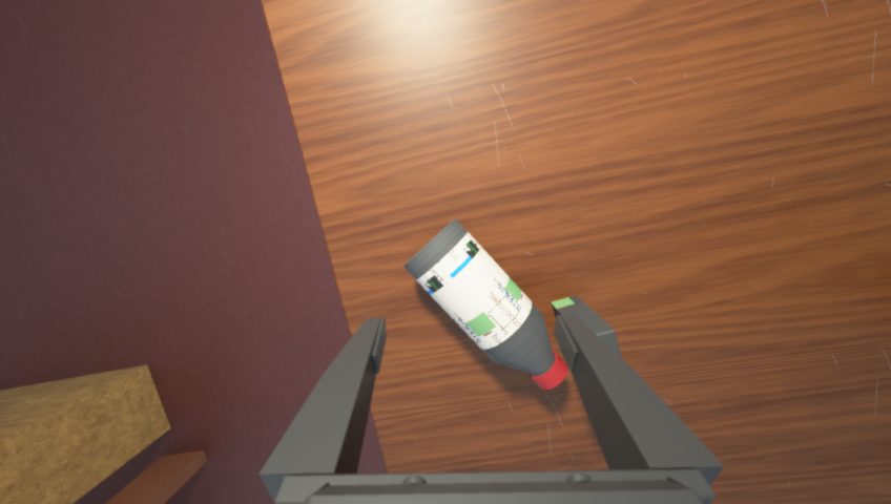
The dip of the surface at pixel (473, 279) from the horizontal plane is 21°.
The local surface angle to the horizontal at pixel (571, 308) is 90°.
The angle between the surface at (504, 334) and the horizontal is 1°.
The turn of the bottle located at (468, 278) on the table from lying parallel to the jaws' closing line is 48°.
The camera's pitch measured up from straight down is 10°.
